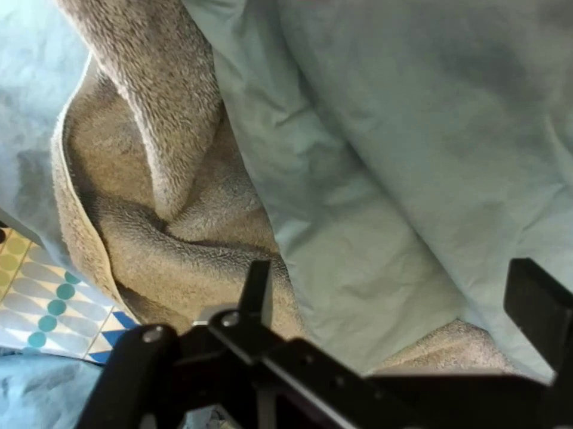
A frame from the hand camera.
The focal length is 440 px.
**Is the surface at [240, 40] or the surface at [542, 401] the nearer one? Reply in plain English.**
Looks like the surface at [542, 401].

**Is the surface at [79, 381] or the surface at [465, 391] the nearer one? Reply in plain English.**
Looks like the surface at [465, 391].

**Is the surface at [527, 103] or the surface at [72, 236] the nearer one? Reply in plain English.**
Looks like the surface at [527, 103].

**Estimate the distance between the camera and the surface at [449, 202]. Reply in plain English.**
31.3 centimeters, roughly.

**How far is it from the surface at [72, 236] over to the surface at [240, 40]? Reply in plain English.**
About 17.9 centimeters, straight-line.

**Taking depth into account, what's the distance between the surface at [465, 391] and the surface at [79, 381]? Reply in plain English.**
I get 47.7 centimeters.

